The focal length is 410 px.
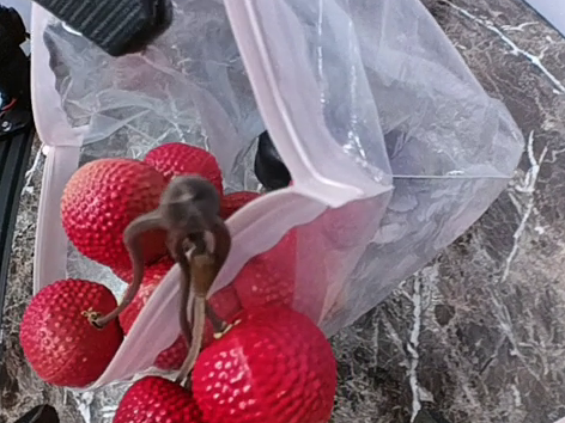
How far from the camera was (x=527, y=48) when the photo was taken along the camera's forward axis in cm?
42.6

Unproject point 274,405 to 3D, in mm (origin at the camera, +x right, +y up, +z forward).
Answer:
(-1, -42, 83)

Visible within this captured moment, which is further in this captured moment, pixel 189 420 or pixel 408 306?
pixel 408 306

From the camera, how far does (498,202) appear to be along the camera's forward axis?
1.038 ft

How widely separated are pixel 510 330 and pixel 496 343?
0.052ft

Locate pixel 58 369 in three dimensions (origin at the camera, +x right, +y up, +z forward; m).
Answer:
(-0.064, -0.046, 0.099)

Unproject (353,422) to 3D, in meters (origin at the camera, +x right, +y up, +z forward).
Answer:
(0.049, -0.136, 0.240)

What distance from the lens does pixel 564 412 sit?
21.9 centimetres

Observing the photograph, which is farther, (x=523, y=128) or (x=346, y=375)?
(x=523, y=128)

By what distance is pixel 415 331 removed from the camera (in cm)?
26.9

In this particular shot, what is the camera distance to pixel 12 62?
17.25 inches

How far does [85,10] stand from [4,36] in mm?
479

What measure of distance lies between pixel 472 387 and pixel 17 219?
44.3 centimetres

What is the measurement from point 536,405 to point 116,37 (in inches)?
12.24

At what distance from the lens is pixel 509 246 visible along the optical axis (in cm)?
29.4

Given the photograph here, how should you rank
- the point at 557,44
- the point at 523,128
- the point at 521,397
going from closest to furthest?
the point at 521,397 → the point at 523,128 → the point at 557,44

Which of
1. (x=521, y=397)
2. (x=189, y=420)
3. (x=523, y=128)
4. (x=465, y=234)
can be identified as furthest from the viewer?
(x=523, y=128)

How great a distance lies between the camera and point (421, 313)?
0.28 metres

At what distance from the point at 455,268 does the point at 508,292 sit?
1.81 inches

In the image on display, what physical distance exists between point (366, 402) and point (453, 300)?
0.10 m

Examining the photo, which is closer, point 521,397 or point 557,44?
point 521,397

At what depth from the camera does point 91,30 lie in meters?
0.08

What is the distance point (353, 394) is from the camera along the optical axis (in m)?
0.25
